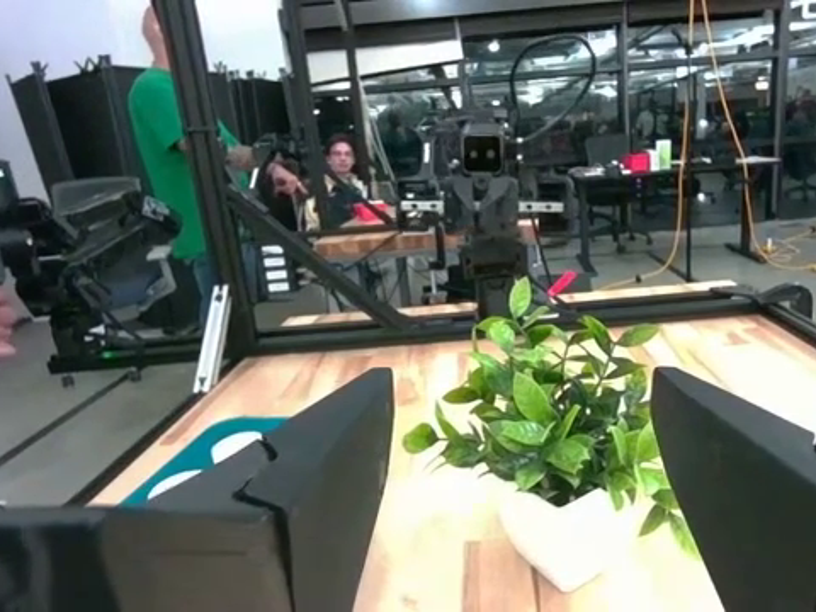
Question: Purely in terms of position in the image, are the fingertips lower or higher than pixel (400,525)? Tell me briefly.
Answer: The fingertips are higher in the image.

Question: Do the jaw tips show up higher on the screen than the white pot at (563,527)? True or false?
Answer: True.

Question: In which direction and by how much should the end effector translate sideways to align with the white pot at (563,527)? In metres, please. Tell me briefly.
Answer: 0.04 metres right.

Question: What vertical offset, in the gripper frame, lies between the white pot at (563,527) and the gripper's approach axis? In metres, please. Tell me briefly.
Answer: Moving 0.18 metres down aligns it.

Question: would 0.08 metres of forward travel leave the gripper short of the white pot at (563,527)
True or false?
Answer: True

